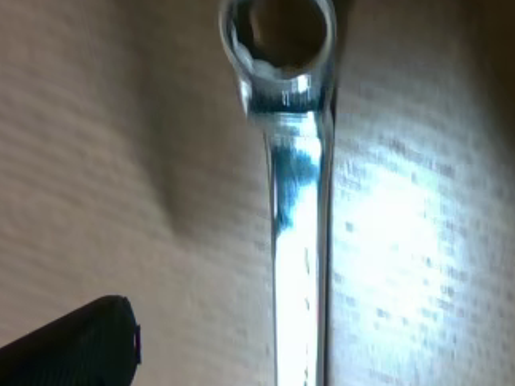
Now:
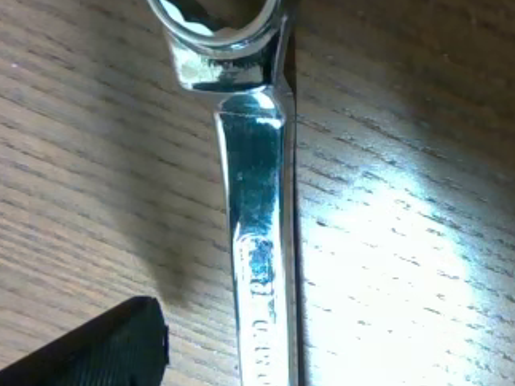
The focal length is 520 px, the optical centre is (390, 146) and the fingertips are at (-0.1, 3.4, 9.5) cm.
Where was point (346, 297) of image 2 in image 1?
[369, 291]
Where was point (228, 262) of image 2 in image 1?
[268, 258]
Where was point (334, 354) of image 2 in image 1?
[355, 339]
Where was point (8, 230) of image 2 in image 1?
[73, 226]
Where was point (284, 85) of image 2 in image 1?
[328, 112]
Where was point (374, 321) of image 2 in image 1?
[392, 312]
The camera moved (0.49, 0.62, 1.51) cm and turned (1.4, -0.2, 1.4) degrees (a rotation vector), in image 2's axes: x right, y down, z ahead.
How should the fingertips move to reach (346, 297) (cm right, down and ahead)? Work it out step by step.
Same point in image 1: (369, 291)
Lens distortion: small
With the camera's turn undone = (369, 291) rotated by (-1.4, 0.2, -1.4) degrees = (374, 305)
Disparity in x = 374 - 346 = 28 px
Pixels from centre = 374 - 390 = -16 px
Depth = (focal length × move right - pixels from centre × move ahead) / disparity = (520 × 0.49 - (-16) × 1.51) / 28 = (254.8 - (-24.16)) / 28 = 278.96 / 28 = 10.0 cm
Right of the camera = (x - centre x) × depth / focal length = (346 - 390) × 10.0 / 520 = -0.8 cm
Down from the camera = (y - centre y) × depth / focal length = (297 - 146) × 10.0 / 520 = 2.9 cm
From the fingertips = (right, down, depth) - fingertips = (-0.8, 2.9, 10.0) - (-0.1, 3.4, 9.5) = (-0.7, -0.5, 0.5) cm
Between the fingers? maybe
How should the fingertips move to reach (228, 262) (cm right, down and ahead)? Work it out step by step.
Same point in image 1: (268, 258)
Lens distortion: small
With the camera's turn undone = (268, 258) rotated by (-1.4, 0.2, -1.4) degrees = (272, 274)
Disparity in x = 272 - 228 = 44 px
Pixels from centre = 272 - 390 = -118 px
Depth = (focal length × move right - pixels from centre × move ahead) / disparity = (520 × 0.49 - (-118) × 1.51) / 44 = (254.8 - (-178.18)) / 44 = 432.98 / 44 = 9.8 cm
Right of the camera = (x - centre x) × depth / focal length = (228 - 390) × 9.8 / 520 = -3.1 cm
Down from the camera = (y - centre y) × depth / focal length = (262 - 146) × 9.8 / 520 = 2.2 cm
From the fingertips = (right, down, depth) - fingertips = (-3.1, 2.2, 9.8) - (-0.1, 3.4, 9.5) = (-3.0, -1.2, 0.3) cm
Between the fingers? maybe
